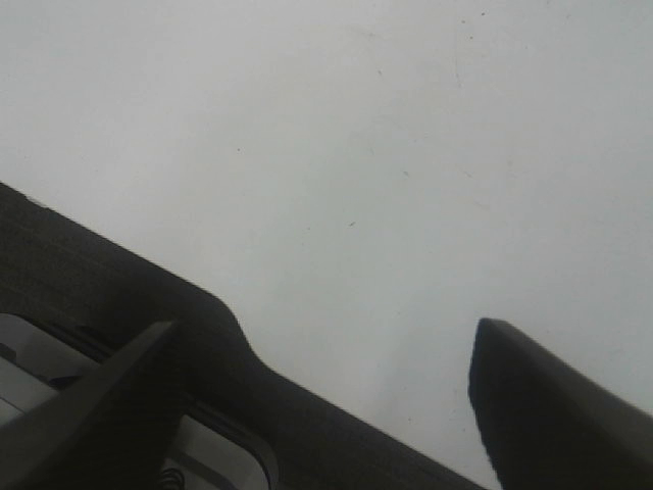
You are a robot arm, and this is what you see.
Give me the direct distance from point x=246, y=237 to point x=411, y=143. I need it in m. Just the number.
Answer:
0.139
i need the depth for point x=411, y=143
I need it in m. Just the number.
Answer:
0.375
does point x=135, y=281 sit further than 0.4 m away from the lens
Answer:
Yep.
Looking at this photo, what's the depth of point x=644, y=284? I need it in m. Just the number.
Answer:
0.345
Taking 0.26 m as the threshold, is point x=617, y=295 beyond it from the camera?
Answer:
Yep.
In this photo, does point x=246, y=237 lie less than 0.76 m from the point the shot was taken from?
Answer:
Yep.
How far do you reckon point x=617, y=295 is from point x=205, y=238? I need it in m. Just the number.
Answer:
0.284
